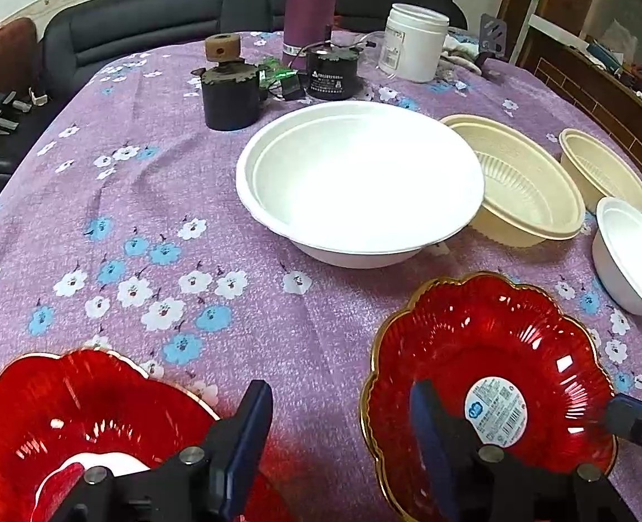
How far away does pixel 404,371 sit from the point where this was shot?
0.169 m

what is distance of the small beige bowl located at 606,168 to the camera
0.334 m

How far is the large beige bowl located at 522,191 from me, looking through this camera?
0.292 m

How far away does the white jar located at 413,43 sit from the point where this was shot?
0.386 m

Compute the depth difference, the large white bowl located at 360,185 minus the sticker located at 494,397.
0.089 m

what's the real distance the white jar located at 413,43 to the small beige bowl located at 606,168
0.312 m

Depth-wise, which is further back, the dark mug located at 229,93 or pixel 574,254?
the dark mug located at 229,93

